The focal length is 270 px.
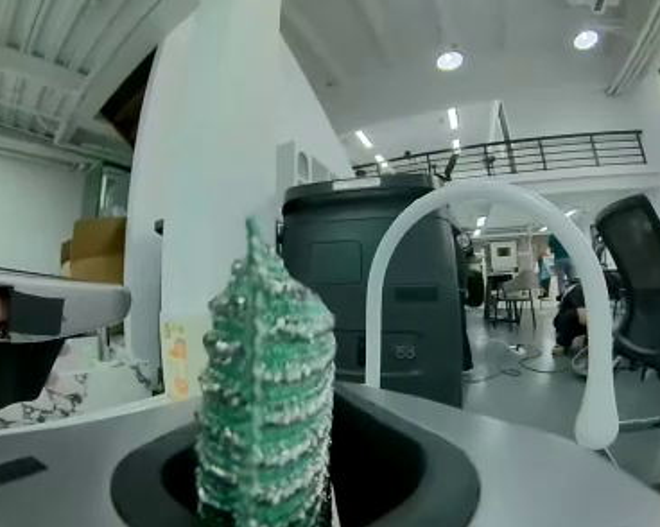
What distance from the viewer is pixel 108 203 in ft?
5.58

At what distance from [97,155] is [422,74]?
5899 millimetres

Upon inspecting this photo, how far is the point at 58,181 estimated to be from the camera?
92.17 inches

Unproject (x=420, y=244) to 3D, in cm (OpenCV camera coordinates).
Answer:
(25.0, -5.1, 73.5)

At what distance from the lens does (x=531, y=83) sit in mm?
4254

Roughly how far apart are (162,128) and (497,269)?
172.95 inches

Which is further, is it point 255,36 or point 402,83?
point 402,83

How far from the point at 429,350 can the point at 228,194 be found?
0.66 m

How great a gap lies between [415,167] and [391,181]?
18.682 ft

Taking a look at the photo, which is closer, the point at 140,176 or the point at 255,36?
the point at 255,36

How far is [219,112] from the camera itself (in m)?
0.58

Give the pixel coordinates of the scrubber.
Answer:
(266, 391)

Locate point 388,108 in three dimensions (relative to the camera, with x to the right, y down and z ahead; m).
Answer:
(1.299, -3.304, 5.300)

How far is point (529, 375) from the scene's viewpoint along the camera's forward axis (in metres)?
1.78

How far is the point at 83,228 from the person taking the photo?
1.02 m

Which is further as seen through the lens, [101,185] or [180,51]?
[101,185]

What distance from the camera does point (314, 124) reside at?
2788mm

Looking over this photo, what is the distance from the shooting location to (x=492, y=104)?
487.4cm
